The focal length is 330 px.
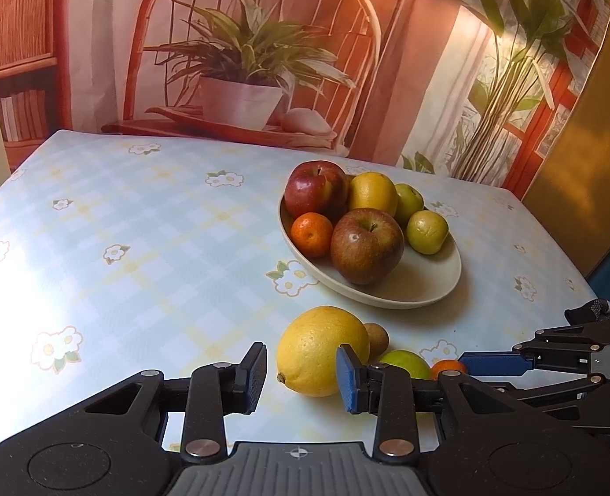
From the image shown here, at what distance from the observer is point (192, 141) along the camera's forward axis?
0.440 m

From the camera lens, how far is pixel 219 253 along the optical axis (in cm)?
28.9

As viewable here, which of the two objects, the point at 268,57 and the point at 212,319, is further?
the point at 268,57

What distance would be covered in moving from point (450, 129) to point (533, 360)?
54.5 centimetres

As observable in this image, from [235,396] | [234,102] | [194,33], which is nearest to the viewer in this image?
[235,396]

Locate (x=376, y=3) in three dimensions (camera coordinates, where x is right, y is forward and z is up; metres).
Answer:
(0.116, 0.414, 0.397)

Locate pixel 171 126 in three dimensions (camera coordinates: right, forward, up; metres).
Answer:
(-0.240, 0.535, 0.224)

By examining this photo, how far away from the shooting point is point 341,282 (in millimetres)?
291

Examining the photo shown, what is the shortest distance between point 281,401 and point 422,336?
0.459ft

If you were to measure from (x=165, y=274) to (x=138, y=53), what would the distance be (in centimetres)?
42.1

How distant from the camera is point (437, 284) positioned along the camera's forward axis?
0.312 m

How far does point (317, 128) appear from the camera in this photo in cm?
57.0

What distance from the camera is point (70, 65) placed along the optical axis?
399 millimetres

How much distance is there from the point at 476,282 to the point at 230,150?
360 mm

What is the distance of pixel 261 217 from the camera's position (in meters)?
0.340

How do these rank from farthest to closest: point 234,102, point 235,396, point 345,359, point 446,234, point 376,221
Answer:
point 234,102, point 446,234, point 376,221, point 345,359, point 235,396

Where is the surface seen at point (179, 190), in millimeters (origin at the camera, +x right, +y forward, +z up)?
(-139, 345, 66)

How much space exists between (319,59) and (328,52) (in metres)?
0.020

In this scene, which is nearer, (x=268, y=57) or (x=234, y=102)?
(x=268, y=57)

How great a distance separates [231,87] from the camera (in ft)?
1.638

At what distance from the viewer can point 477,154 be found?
63.8cm

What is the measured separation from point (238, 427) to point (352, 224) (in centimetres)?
17.5
